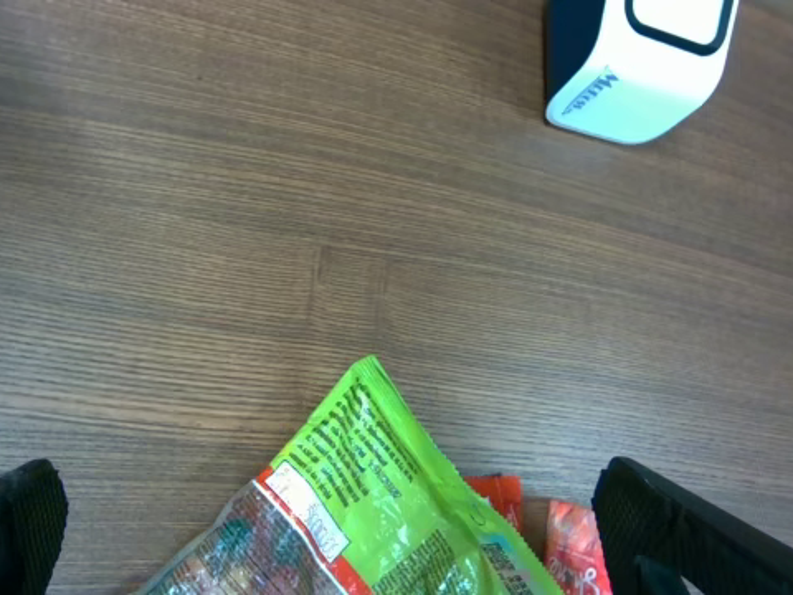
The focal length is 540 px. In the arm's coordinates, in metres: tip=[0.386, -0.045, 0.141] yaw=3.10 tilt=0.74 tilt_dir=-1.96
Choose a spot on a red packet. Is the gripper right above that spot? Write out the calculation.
Red packet: at (572, 547)
Where the gripper would land: (226, 451)
Offset right in the picture ≈ 0.162 m
Offset up in the picture ≈ -0.043 m
Picture right, in the arm's axes = (cos(yaw), sin(yaw)) = (cos(3.10), sin(3.10)) = (-0.999, 0.042)
Picture up, in the arm's axes = (-sin(yaw), cos(yaw)) = (-0.042, -0.999)
Move = offset right × picture right + offset up × picture up = 0.162 × (-0.999, 0.042) + (-0.043) × (-0.042, -0.999) = (-0.160, 0.050) m
Target = tip + move = (0.386, -0.045) + (-0.160, 0.050) = (0.226, 0.005) m
Length of the move = √((-0.160)² + 0.050²) = 0.168 m
Lined up (within 0.02 m)? 0.168 ≥ 0.02, so no
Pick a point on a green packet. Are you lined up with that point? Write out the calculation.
Green packet: at (359, 519)
Where the gripper would land: (226, 451)
Offset right in the picture ≈ 0.054 m
Offset up in the picture ≈ -0.027 m
Picture right, in the arm's axes = (cos(yaw), sin(yaw)) = (cos(3.10), sin(3.10)) = (-0.999, 0.042)
Picture up, in the arm's axes = (-sin(yaw), cos(yaw)) = (-0.042, -0.999)
Move = offset right × picture right + offset up × picture up = 0.054 × (-0.999, 0.042) + (-0.027) × (-0.042, -0.999) = (-0.053, 0.029) m
Target = tip + move = (0.386, -0.045) + (-0.053, 0.029) = (0.333, -0.016) m
Length of the move = √((-0.053)² + 0.029²) = 0.060 m
Lined up (within 0.02 m)? 0.060 ≥ 0.02, so no
